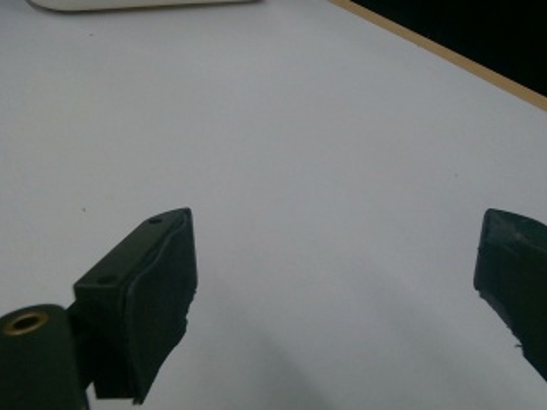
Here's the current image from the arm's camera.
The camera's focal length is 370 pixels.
From the look of it, point column 11, row 281 is 15 cm from the camera.
The distance between the camera and point column 479, row 388 comes out to 14 cm.
Ranking point column 513, row 168 and point column 91, row 357 by depth, the farther comes out as point column 513, row 168.
Measured in 3D, the distance from point column 11, row 281 to point column 513, row 168 is 29 cm.
The front-to-back separation from point column 359, row 214 back to point column 306, row 23 is 20 cm.
The distance from the camera to point column 82, row 79 is 26 cm.
